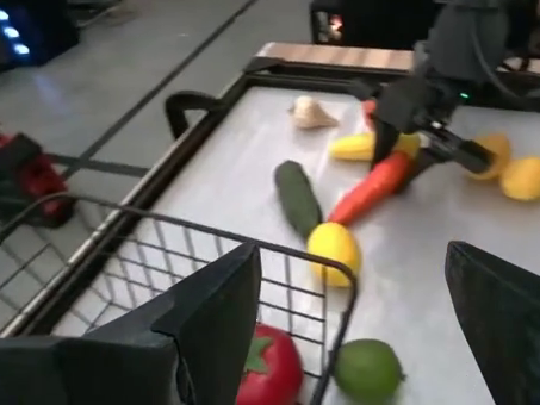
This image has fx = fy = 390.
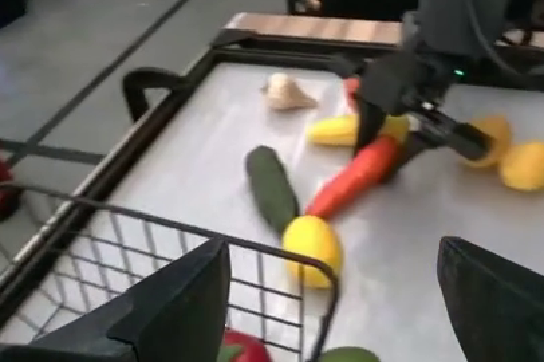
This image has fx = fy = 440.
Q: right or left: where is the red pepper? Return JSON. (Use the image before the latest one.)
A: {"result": "right"}
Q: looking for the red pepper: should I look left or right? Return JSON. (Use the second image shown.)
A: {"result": "right"}
